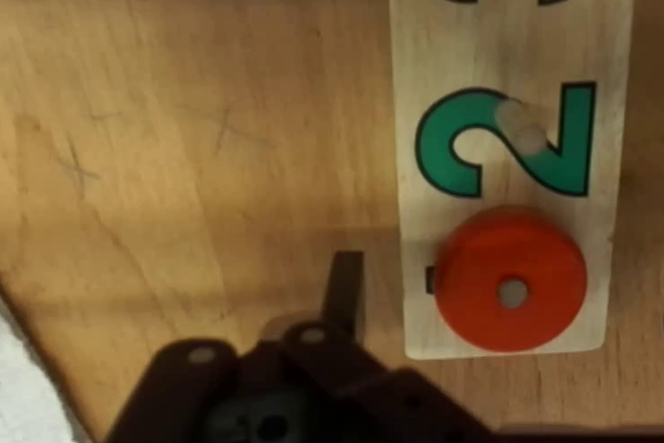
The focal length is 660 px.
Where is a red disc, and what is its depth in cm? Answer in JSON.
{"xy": [484, 260], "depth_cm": 15.9}
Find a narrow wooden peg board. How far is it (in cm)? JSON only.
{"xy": [511, 48], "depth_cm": 15.6}
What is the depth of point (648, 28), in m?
0.157
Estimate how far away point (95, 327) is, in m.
0.181
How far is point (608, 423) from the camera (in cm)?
19.8
